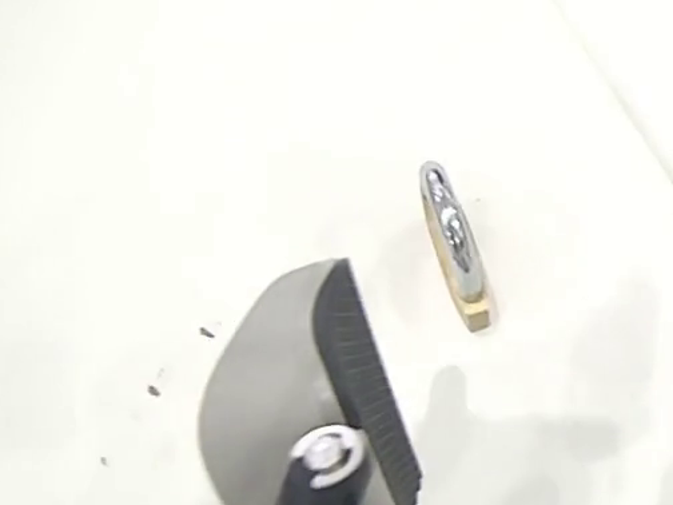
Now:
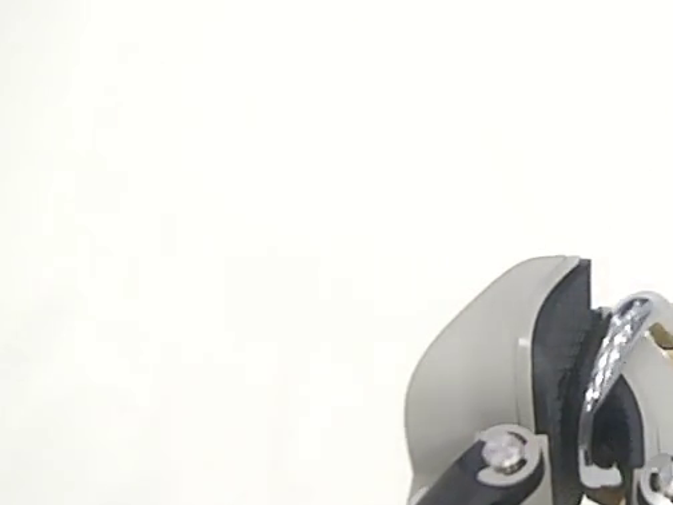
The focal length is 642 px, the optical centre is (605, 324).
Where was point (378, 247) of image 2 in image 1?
[420, 60]
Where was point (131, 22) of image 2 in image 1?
out of view
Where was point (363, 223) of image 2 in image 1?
[405, 37]
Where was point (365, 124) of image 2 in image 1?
out of view
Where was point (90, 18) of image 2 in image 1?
out of view
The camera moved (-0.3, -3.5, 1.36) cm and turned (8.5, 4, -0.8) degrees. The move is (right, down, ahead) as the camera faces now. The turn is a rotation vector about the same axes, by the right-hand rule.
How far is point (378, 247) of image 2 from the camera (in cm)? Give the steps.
In image 1: (420, 60)
Lens distortion: small
Without the rotation = (420, 60) rotated by (-8.5, -4, 0.8) degrees = (384, 158)
Parallax in y = 158 - 247 = -89 px
Pixels from centre = 158 - 324 = -166 px
Depth = (focal length * move down - pixels from centre * move ahead) / parallax = (642 * (-3.5) - (-166) * 1.36) / (-89) = (-2247 - (-225.76)) / (-89) = -2021.24 / (-89) = 22.7 cm
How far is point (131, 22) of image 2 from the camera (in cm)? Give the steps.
In image 1: out of view, so can't triangulate
Depth by eye: about 22.3 cm
